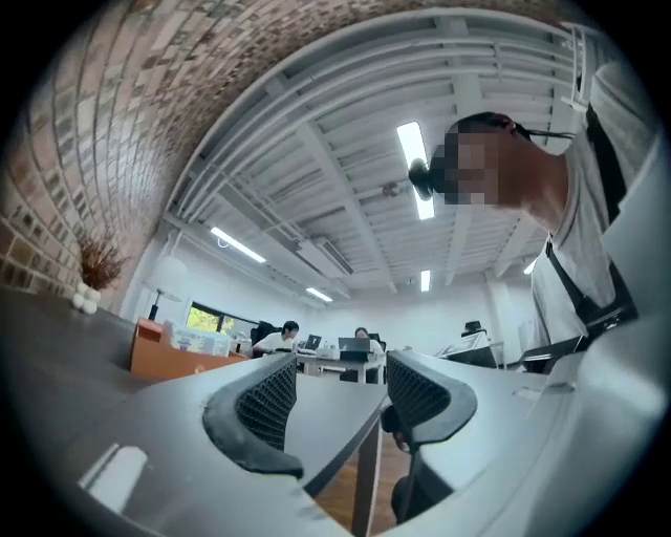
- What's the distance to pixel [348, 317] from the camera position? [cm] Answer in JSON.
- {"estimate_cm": 471}
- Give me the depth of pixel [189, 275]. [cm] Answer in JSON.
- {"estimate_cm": 285}
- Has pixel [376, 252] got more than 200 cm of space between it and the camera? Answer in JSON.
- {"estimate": true}
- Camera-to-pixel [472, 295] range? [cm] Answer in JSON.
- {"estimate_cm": 345}
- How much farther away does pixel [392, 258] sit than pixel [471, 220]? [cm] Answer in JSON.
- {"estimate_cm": 124}
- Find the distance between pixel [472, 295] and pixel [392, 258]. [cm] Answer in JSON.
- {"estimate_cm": 258}
